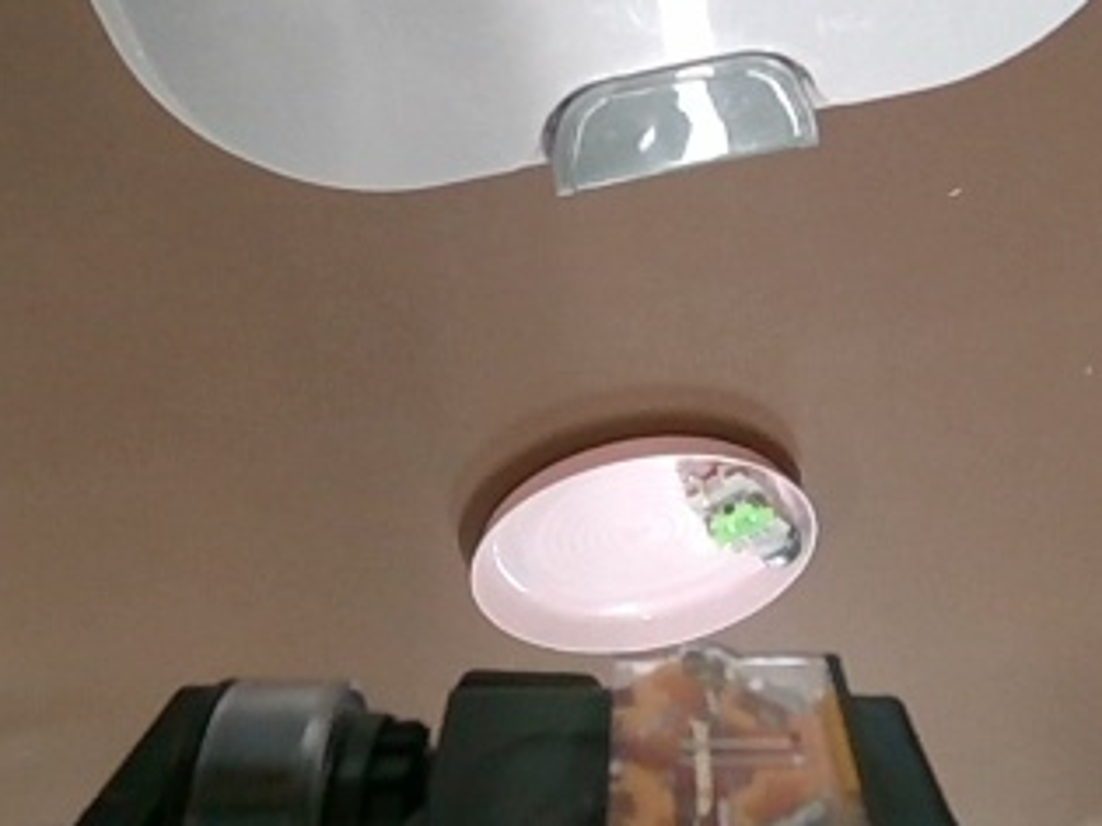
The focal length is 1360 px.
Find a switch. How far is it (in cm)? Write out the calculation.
Position in the image: (711, 799)
Edge pixels: (610, 763), (855, 763)
Span in pixels = 855 - 610 = 245 px
Physical span ≈ 2.3 cm
Distance = focal length × physical span / span in pixels = 1360 × 2.3 / 245 = 12.8 cm
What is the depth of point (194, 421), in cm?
60.8
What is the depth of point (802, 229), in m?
0.583
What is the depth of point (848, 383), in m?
0.665
